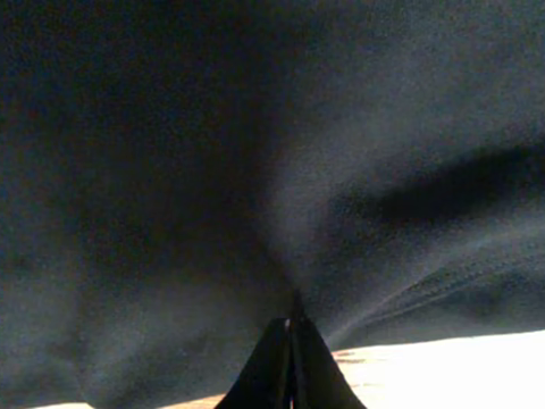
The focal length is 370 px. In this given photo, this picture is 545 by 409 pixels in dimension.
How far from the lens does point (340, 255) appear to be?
0.10 metres

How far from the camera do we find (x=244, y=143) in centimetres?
9.8

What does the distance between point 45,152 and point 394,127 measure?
9.5 centimetres

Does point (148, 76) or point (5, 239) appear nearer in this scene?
point (148, 76)

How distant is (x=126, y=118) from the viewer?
0.323ft

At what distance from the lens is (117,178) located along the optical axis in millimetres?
105

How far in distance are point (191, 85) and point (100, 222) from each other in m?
0.05

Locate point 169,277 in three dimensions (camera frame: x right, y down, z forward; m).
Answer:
(-0.031, 0.022, 0.114)

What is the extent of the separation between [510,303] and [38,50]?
5.78 inches

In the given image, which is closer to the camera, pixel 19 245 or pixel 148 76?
pixel 148 76

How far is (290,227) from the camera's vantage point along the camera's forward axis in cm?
10.6

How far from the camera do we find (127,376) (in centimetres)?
12.9

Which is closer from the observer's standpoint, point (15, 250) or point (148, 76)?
point (148, 76)

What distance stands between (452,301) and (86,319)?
11.6 centimetres

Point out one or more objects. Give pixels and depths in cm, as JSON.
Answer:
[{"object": "black cloth", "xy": [270, 148], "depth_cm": 9.7}]

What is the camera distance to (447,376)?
0.12 metres

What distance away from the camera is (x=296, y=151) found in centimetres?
9.7

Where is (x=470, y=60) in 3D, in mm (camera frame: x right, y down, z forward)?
(47, -34, 84)
